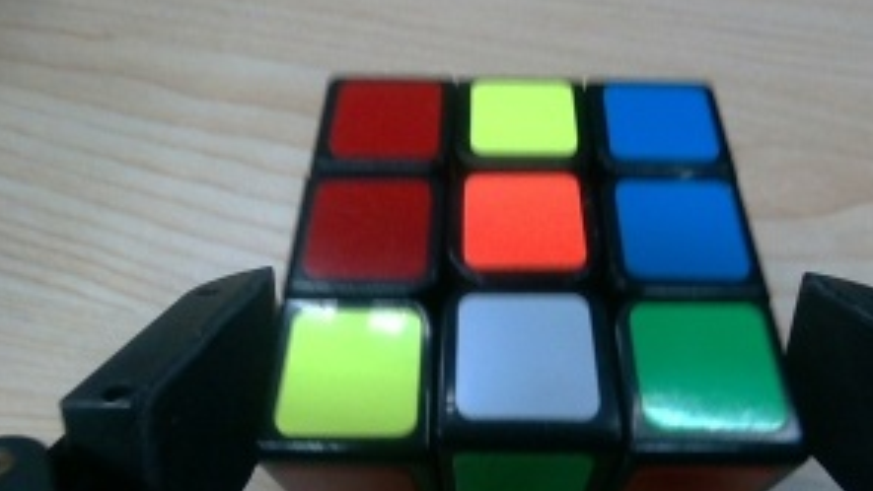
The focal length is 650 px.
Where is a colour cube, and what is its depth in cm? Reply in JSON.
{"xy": [531, 415], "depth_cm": 6.0}
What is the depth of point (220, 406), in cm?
7.3
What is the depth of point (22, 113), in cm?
17.8
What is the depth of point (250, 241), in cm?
15.0
